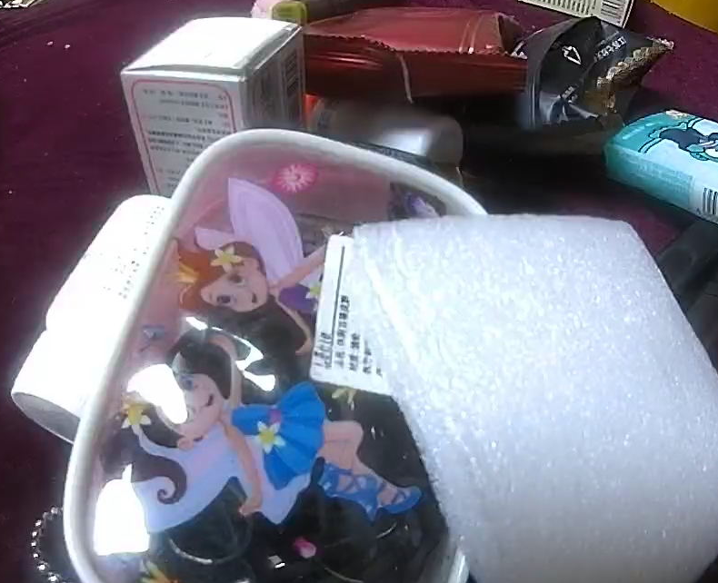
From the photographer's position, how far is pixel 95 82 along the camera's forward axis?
25.1cm

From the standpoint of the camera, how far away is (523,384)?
0.081 metres

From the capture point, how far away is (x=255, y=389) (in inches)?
3.60

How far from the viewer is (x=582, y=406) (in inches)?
3.19

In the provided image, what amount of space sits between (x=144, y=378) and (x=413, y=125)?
114 millimetres

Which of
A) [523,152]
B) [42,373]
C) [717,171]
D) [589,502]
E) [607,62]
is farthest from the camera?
[607,62]

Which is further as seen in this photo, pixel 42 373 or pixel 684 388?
pixel 42 373

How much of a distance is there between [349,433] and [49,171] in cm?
18.4

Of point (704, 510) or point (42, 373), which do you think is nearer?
point (704, 510)

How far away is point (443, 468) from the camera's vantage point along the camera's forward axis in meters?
0.073

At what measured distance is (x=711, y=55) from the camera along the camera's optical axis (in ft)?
1.000

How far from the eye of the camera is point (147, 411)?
0.291ft

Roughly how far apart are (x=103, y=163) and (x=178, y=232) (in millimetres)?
127

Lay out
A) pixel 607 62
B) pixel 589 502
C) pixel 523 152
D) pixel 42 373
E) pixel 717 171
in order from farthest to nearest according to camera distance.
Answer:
pixel 607 62, pixel 523 152, pixel 717 171, pixel 42 373, pixel 589 502

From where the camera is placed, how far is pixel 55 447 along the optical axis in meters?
0.123

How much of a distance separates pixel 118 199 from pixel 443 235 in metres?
0.138

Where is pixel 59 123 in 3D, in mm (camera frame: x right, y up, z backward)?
(-138, 83, -226)

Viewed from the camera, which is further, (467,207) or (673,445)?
(467,207)

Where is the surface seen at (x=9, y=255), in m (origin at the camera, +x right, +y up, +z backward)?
(-0.122, 0.016, -0.169)

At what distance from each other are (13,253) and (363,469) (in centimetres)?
15.5

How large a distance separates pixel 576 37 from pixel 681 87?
0.106 metres

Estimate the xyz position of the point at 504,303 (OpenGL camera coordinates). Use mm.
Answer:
(24, -2, -89)

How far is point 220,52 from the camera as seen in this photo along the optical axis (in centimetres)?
12.3
